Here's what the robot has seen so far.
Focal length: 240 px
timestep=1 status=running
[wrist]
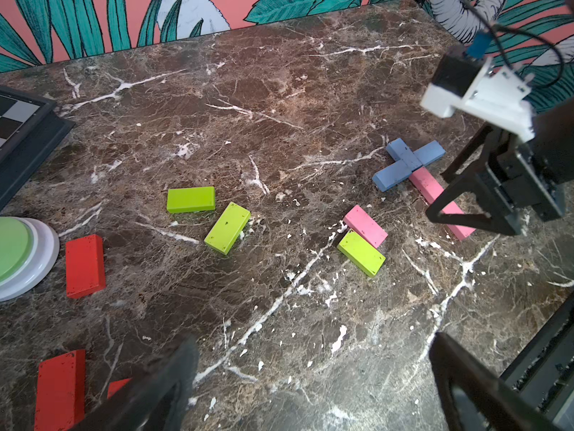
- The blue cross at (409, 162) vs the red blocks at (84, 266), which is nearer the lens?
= red blocks
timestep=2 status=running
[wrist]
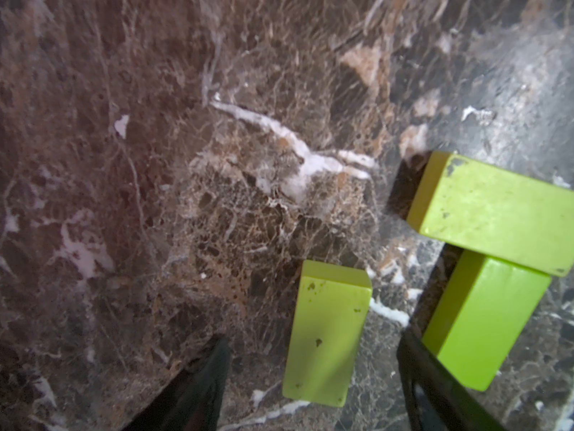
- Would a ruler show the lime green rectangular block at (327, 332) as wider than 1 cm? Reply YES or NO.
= YES
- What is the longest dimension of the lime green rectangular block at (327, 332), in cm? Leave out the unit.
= 6.2
